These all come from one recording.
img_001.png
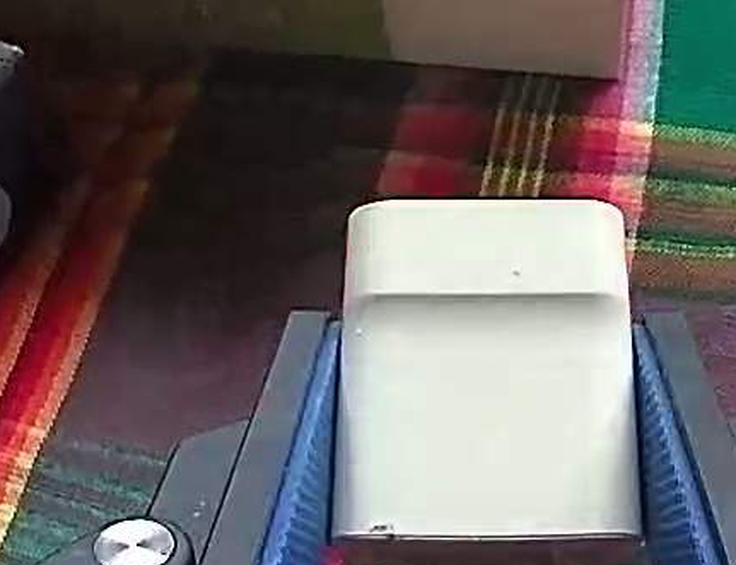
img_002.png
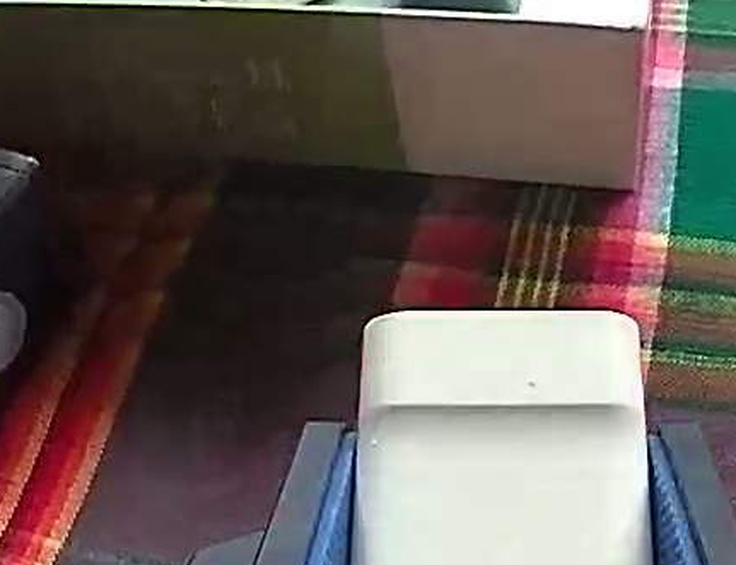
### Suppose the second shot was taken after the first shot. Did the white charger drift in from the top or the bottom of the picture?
the top

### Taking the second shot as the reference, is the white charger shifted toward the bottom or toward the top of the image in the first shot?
toward the top

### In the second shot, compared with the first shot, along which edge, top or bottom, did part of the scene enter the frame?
top

